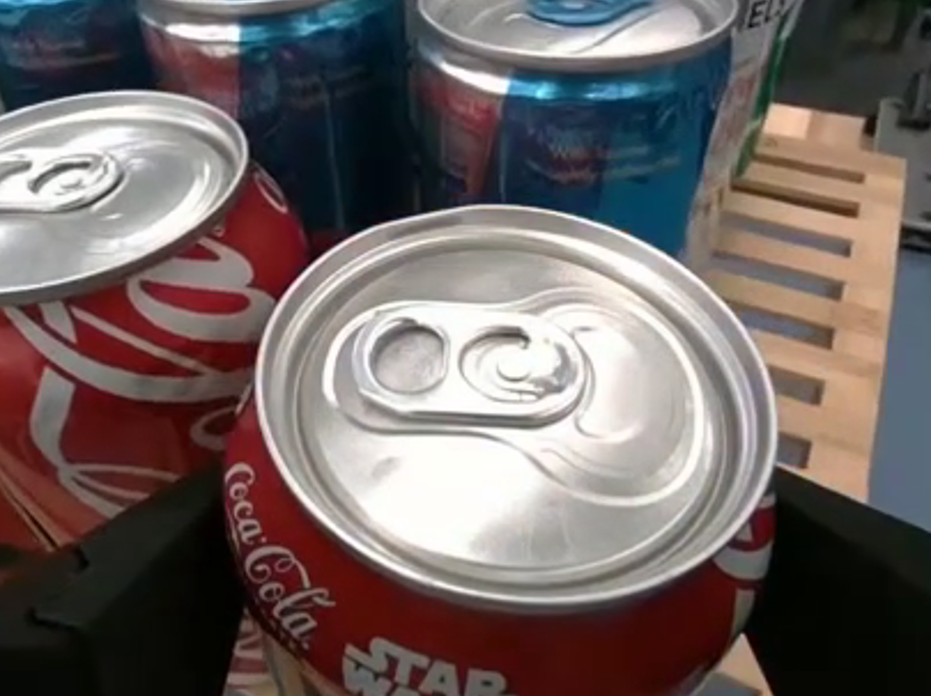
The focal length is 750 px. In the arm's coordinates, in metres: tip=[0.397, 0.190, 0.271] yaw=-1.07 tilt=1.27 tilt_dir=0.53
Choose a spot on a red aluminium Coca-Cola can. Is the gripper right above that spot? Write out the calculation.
Red aluminium Coca-Cola can: pixel (506, 488)
Spot straight below the gripper: (484, 486)
Offset right in the image: about 0.001 m
Offset up in the image: about -0.022 m
Image right, in the arm's axes = (cos(yaw), sin(yaw)) = (cos(-1.07), sin(-1.07)) = (0.480, -0.877)
Image up, in the arm's axes = (-sin(yaw), cos(yaw)) = (0.877, 0.480)
Move = offset right * image right + offset up * image up = 0.001 * (0.480, -0.877) + (-0.022) * (0.877, 0.480) = (-0.019, -0.011) m
New position = tip + move = (0.397, 0.190) + (-0.019, -0.011) = (0.378, 0.179) m
Distance to move = sqrt((-0.019)^2 + (-0.011)^2) = 0.022 m
Lined up (within 0.02 m)? 0.022 >= 0.02, so no
